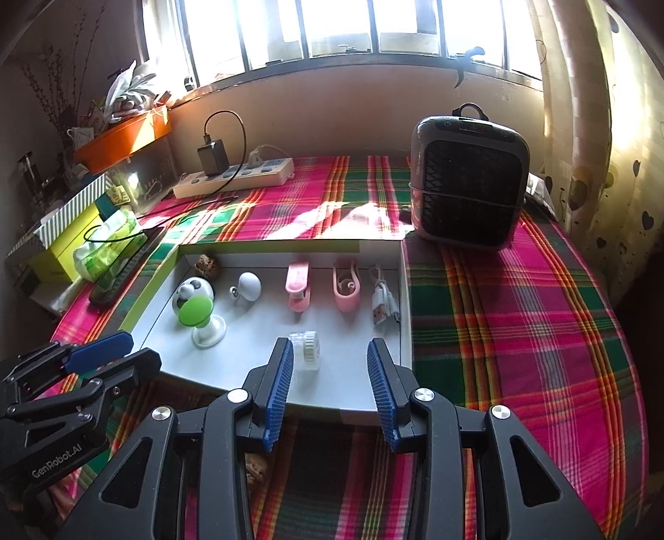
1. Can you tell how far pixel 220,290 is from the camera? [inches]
9.7in
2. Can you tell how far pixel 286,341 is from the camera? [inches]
4.4in
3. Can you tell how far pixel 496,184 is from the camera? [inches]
7.5in
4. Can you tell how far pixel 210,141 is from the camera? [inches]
16.7in
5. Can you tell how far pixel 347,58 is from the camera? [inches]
15.4in
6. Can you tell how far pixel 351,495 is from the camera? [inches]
4.3in
